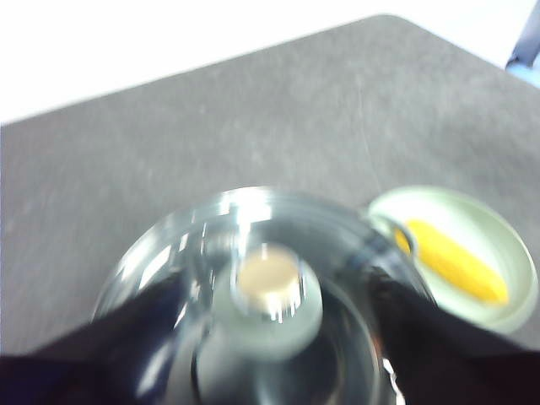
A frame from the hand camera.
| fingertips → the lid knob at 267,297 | 3.5 inches. |
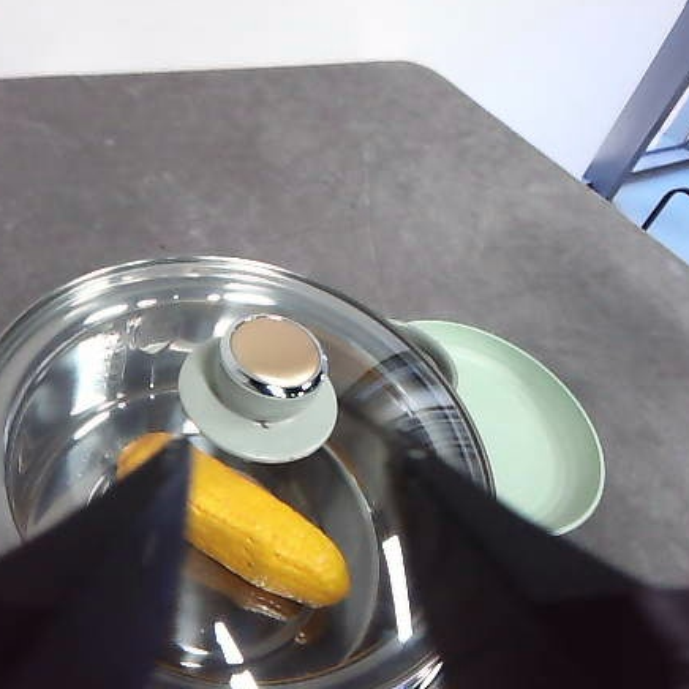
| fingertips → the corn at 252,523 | 7.8 inches. |
